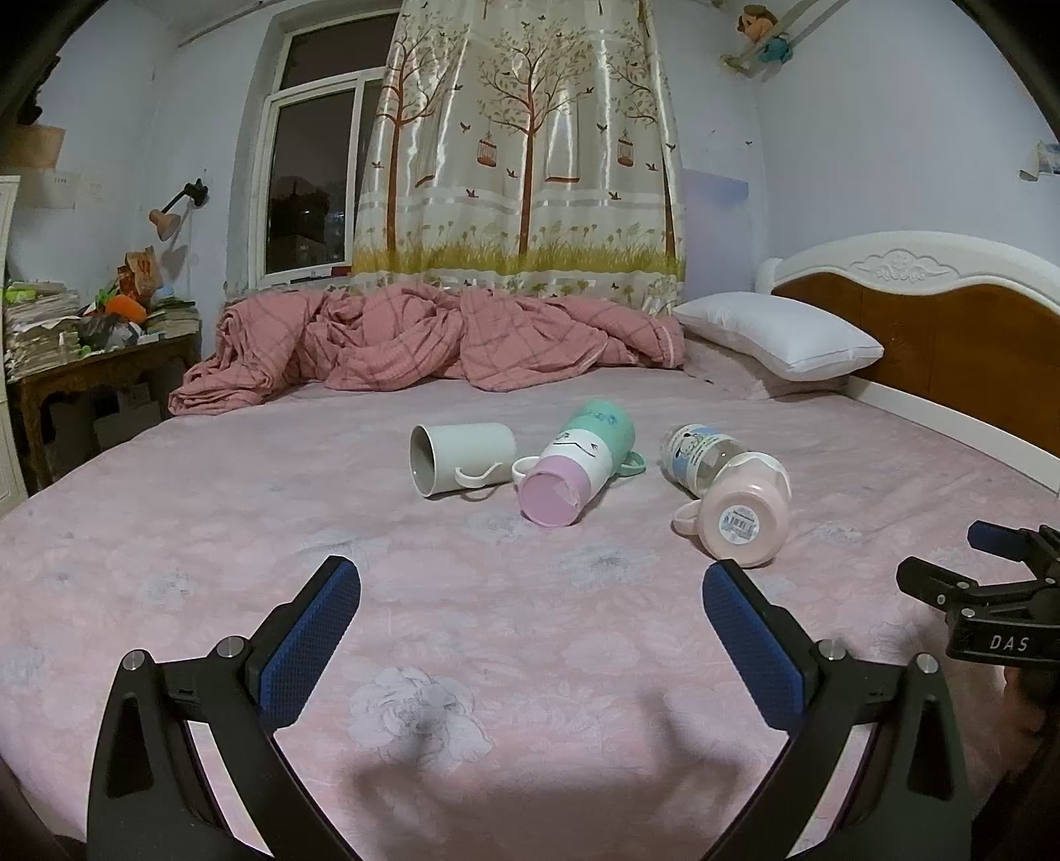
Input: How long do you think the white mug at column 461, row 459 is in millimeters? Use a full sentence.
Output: Lengthwise, the white mug at column 461, row 459 comes in at around 131 millimetres.
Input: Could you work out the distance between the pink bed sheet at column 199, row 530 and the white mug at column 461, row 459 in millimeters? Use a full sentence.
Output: From the pink bed sheet to the white mug at column 461, row 459 it is 319 millimetres.
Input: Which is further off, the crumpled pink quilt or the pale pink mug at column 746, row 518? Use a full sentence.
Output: Out of the crumpled pink quilt and the pale pink mug at column 746, row 518, the one further from the camera is the crumpled pink quilt.
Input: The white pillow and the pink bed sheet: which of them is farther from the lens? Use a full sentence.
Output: Of the white pillow and the pink bed sheet, the camera is farther from the white pillow.
